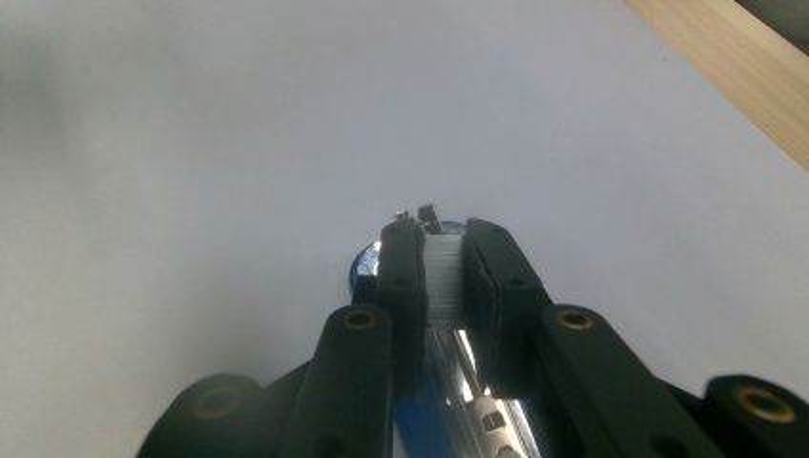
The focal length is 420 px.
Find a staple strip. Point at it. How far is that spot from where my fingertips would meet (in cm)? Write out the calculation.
Where the fingertips would meet: pixel (436, 252), depth ≈ 11.2 cm
Staple strip: pixel (439, 277), depth ≈ 9.2 cm
Ahead = object depth - fingertip depth = 9.2 - 11.2 = -2.0 cm
Right of the fingertips ≈ -0.1 cm
Down from the fingertips ≈ 0.4 cm
Total distance = √(ahead² + right² + down²) = √((-2.0)² + (-0.1)² + 0.4²) = 2.0 cm
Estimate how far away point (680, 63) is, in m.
0.235
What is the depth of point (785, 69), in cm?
26.2
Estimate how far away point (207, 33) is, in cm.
25.4
